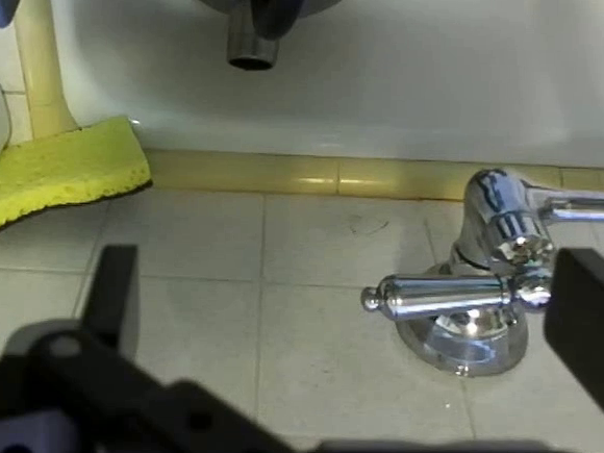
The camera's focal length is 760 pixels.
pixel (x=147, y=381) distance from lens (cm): 10.1
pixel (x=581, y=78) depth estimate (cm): 65.7
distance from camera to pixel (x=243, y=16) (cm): 51.0
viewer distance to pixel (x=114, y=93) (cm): 52.7
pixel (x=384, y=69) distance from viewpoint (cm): 59.4
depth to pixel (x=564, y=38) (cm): 65.1
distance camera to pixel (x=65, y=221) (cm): 50.3
